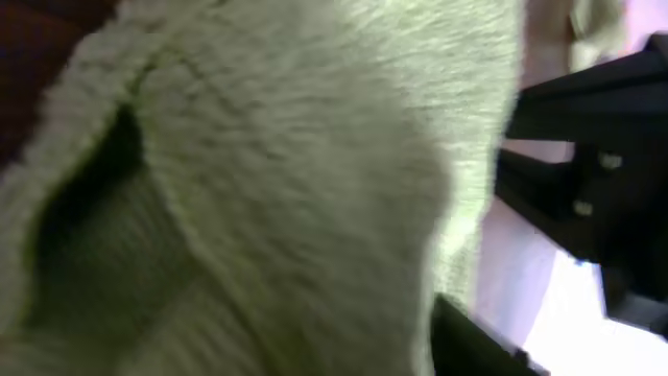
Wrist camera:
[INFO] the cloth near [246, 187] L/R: Left.
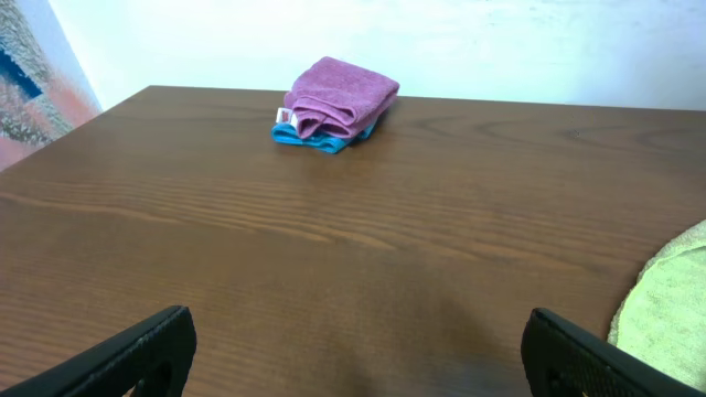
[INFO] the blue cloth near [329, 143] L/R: Left.
